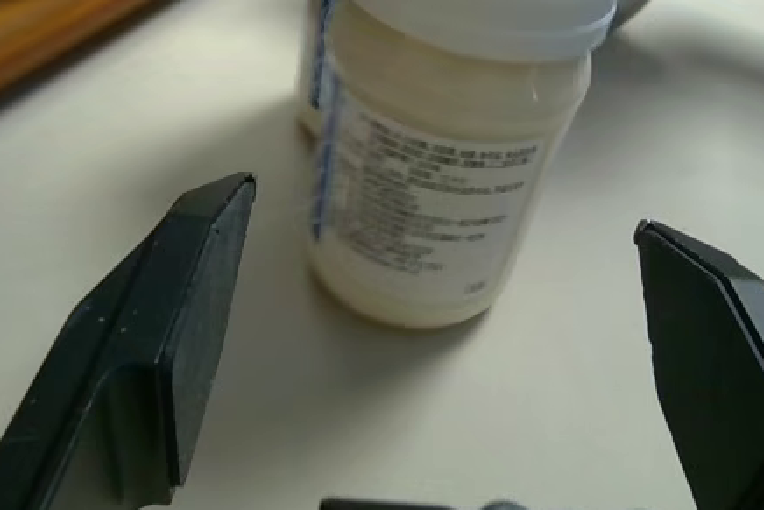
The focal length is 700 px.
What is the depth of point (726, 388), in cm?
8.3
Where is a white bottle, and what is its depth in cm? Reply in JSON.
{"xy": [477, 6], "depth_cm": 13.4}
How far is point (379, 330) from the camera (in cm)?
19.2
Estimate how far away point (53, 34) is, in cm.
23.8
